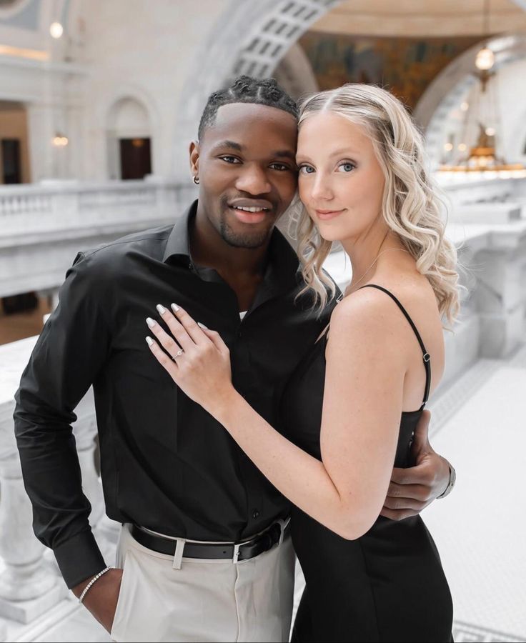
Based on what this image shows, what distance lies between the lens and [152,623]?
70.5 inches

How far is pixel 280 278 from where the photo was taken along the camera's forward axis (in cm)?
183

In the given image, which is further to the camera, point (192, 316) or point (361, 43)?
point (361, 43)

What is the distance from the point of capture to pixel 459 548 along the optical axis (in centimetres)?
215

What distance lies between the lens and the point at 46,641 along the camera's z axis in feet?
7.50

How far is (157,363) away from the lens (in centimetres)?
174

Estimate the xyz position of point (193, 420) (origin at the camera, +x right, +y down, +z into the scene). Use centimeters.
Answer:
(-16, 23, 176)

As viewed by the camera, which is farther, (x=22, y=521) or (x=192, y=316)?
(x=22, y=521)

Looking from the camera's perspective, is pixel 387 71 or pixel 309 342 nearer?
pixel 309 342

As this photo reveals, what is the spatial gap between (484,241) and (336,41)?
23091mm

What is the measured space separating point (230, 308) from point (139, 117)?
1771cm

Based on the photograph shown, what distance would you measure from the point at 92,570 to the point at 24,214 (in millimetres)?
11820

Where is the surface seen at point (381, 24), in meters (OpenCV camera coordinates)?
(4.11, -10.25, 26.33)

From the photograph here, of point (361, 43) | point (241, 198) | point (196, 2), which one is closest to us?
point (241, 198)

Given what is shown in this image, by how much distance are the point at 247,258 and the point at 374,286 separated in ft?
1.29

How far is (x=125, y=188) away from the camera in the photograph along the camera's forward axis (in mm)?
15219

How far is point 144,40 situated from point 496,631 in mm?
17786

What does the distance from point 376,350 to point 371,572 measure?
602mm

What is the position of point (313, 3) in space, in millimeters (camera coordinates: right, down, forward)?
(1114, -7021, 16859)

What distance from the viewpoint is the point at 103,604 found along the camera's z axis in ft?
5.87

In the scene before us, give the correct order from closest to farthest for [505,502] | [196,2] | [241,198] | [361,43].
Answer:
[241,198] < [505,502] < [196,2] < [361,43]

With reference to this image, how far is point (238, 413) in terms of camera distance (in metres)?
1.59

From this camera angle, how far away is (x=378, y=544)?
1.78 m
